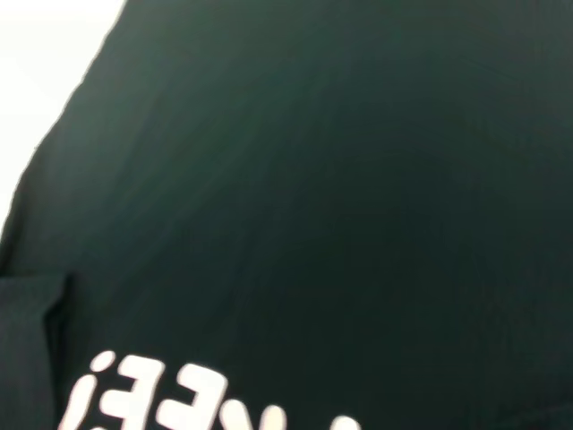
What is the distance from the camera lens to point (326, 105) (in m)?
0.357

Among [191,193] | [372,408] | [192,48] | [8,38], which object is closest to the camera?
[372,408]

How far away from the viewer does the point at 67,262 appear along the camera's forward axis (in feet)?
1.253

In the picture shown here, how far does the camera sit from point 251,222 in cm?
32.9

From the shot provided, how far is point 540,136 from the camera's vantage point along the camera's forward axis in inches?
10.89

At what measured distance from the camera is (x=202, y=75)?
0.438 meters

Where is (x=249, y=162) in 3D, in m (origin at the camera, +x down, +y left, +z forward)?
(-0.036, 0.028, 0.359)

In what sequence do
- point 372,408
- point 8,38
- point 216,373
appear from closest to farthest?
point 372,408 → point 216,373 → point 8,38

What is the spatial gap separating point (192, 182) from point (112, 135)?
116mm

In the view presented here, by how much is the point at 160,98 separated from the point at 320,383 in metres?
0.286

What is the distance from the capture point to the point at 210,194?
357 millimetres

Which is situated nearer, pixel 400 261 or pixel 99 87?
pixel 400 261

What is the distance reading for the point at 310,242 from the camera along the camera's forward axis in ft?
0.990

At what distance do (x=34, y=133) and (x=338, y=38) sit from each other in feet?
0.982

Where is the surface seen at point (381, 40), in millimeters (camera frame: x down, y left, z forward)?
(-119, -61, 369)

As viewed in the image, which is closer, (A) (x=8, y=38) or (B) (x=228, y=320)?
(B) (x=228, y=320)

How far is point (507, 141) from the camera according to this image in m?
0.284

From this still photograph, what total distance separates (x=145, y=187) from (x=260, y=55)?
0.135 m

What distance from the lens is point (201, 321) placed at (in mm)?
304

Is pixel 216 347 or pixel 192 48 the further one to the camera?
pixel 192 48

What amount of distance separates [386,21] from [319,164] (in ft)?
0.403

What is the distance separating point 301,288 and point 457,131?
0.122 metres

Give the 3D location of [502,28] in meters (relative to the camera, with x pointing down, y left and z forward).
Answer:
(-0.113, -0.126, 0.328)
